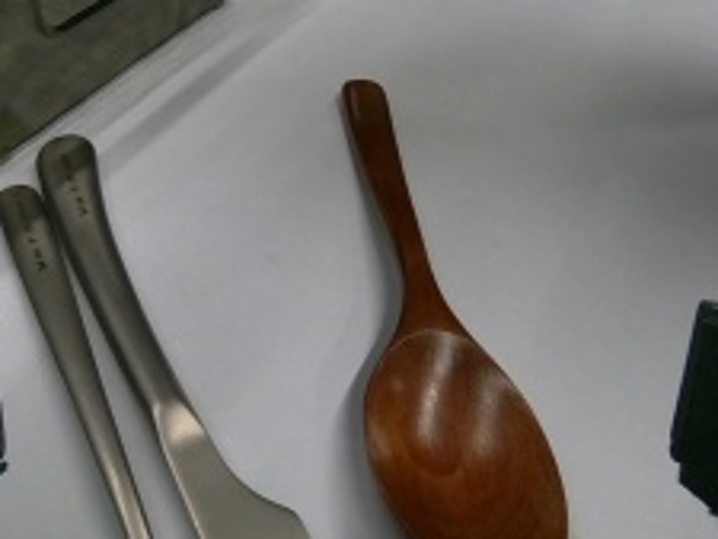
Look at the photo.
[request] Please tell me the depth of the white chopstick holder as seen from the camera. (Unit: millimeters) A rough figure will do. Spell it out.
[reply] Not in view
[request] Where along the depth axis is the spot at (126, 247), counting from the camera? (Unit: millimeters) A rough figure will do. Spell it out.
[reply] One hundred ninety-two millimetres
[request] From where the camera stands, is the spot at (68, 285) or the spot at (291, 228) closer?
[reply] The spot at (68, 285)
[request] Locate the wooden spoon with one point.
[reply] (445, 406)
